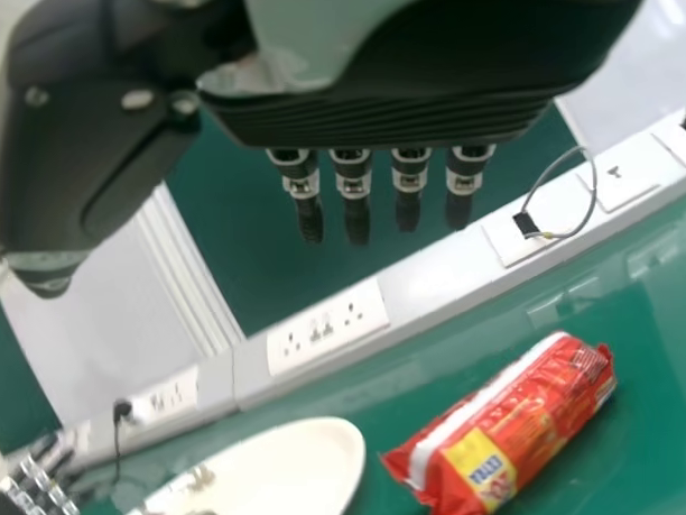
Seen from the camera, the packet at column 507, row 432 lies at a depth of 0.188 m.
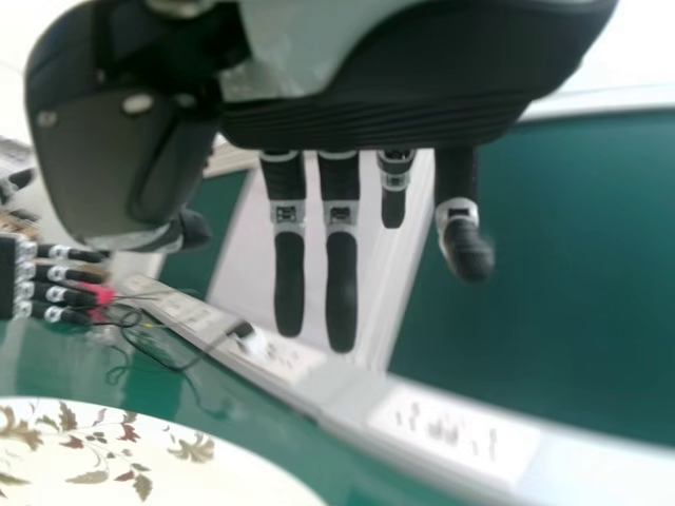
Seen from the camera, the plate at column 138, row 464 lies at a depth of 0.265 m.
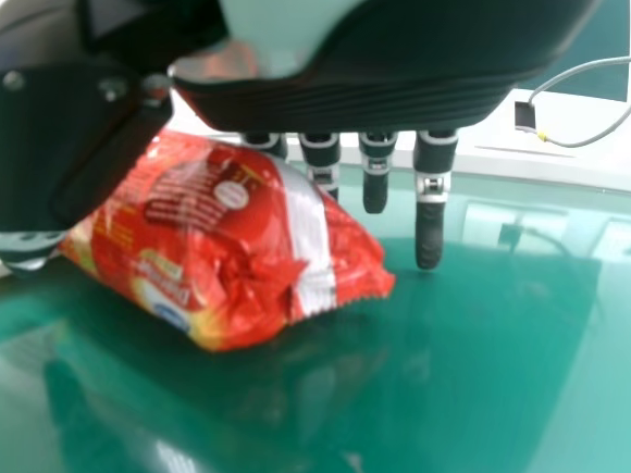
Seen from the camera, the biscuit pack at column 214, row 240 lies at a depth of 0.090 m.
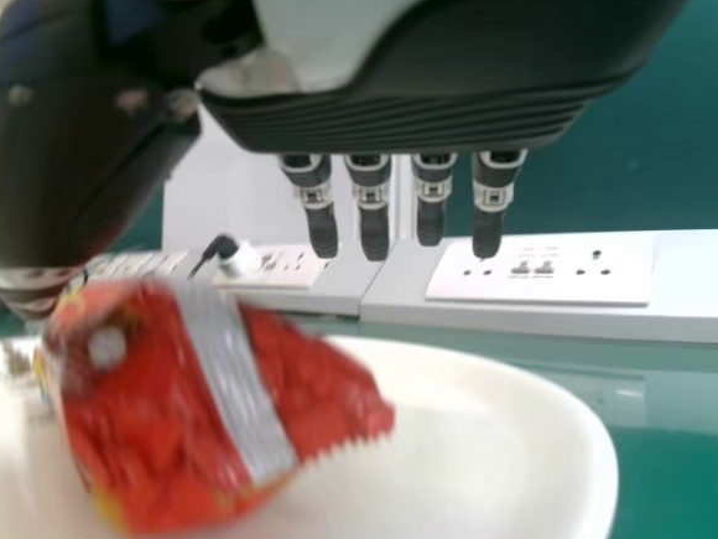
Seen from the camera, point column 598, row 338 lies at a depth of 0.347 m.
